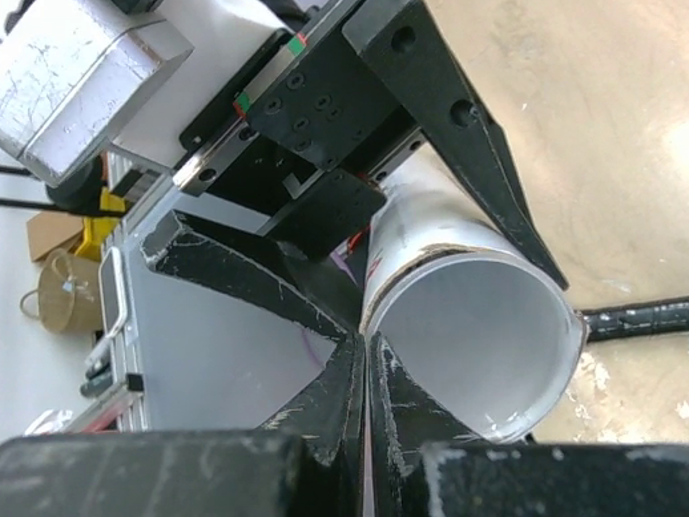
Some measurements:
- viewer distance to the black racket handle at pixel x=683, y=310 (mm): 339
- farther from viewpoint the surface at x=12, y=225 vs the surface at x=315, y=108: surface at x=12, y=225
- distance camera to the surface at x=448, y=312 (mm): 178
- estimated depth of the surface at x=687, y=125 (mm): 390
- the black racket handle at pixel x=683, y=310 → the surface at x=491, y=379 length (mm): 246
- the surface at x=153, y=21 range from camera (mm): 130
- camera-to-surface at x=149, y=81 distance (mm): 121
